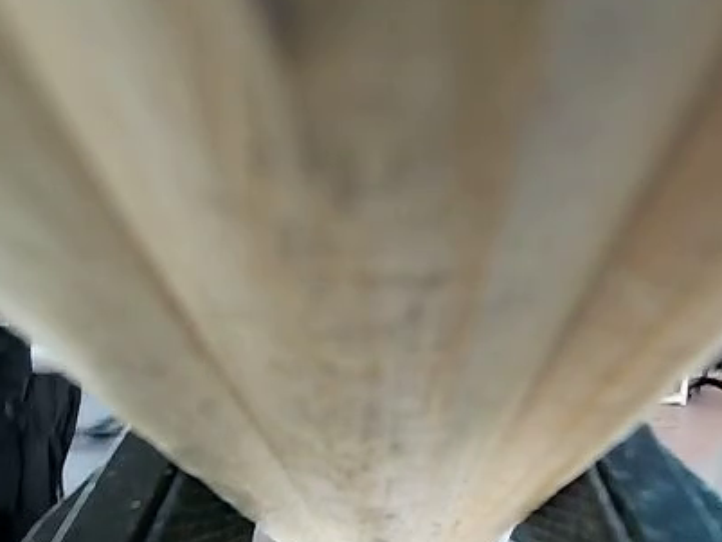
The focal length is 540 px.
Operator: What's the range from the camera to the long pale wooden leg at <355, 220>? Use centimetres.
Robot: 4.3 centimetres
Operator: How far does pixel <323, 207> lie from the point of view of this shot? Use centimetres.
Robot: 4.3 centimetres
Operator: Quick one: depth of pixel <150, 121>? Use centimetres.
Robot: 4.1 centimetres
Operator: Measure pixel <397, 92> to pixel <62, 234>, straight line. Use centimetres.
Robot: 3.0 centimetres
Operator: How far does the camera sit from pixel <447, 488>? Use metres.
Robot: 0.063 metres
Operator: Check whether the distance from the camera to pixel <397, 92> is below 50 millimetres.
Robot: Yes
